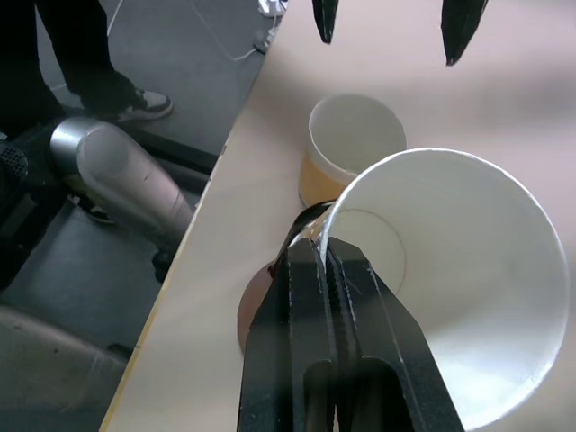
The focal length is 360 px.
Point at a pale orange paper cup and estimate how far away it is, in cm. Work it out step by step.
Location: (355, 130)
Edge pixels: (301, 168), (388, 108)
Size in pixels = √((388 - 301)² + (168 - 108)²) = 106 px
True size ≈ 7.6 cm
Depth = focal length × true size / size in pixels = 360 × 7.6 / 106 = 25.8 cm
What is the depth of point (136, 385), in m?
0.241
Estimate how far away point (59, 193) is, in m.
0.394
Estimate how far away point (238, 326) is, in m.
0.260
